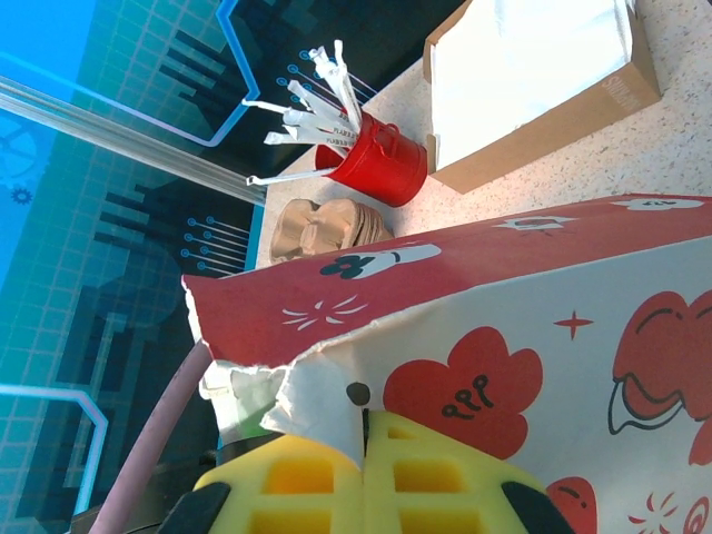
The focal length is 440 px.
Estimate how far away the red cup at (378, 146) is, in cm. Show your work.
Physical span ≈ 8.8 cm
Edges: (358, 190), (389, 123)
Apparent span = √((389 − 358)² + (190 − 123)²) = 74 px
Distance from the camera = focal length × physical span / apparent span = 440 × 8.8 / 74 = 52.3 cm
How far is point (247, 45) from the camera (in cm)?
67.4
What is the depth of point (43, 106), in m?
0.799
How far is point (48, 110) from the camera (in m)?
0.803
